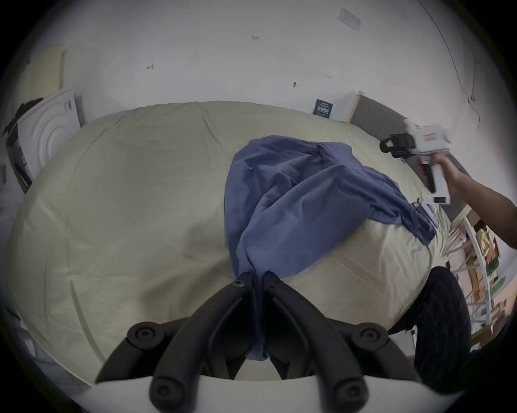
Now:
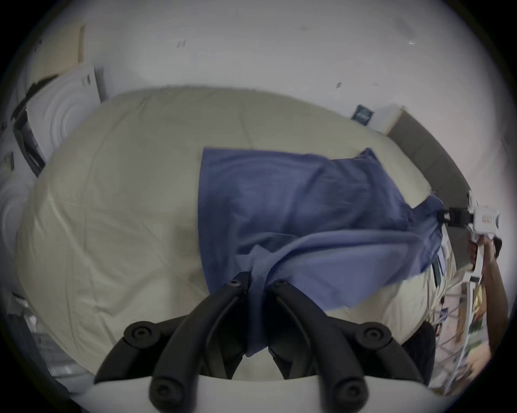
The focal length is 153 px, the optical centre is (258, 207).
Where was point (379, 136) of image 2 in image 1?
[342, 124]
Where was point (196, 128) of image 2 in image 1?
[165, 129]
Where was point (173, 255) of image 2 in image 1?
[139, 208]
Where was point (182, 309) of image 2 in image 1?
[141, 252]
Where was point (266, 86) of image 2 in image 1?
[227, 97]
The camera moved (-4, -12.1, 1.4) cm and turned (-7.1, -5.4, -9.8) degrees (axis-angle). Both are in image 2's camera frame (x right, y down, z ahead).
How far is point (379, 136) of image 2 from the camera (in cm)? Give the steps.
Match in image 1: (342, 124)
Lens distortion: too large to triangulate
Estimated depth ~ 79.3 cm
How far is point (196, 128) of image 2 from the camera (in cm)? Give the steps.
Match in image 1: (165, 129)
Lens distortion: too large to triangulate
Estimated depth ~ 35.5 cm
